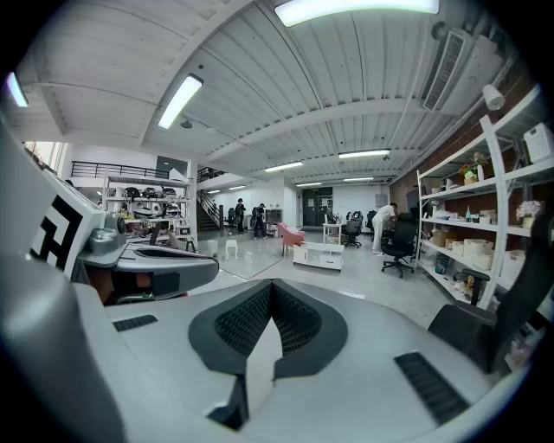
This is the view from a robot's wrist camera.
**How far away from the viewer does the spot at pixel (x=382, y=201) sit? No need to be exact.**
499 cm.

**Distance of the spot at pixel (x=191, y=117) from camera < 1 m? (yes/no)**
No.

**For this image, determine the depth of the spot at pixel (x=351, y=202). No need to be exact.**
545 cm.

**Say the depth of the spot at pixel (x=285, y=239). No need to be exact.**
326 cm.

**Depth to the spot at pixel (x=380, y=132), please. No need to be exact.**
211 cm.

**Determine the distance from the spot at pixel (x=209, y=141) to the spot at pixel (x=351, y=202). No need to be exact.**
584 cm.

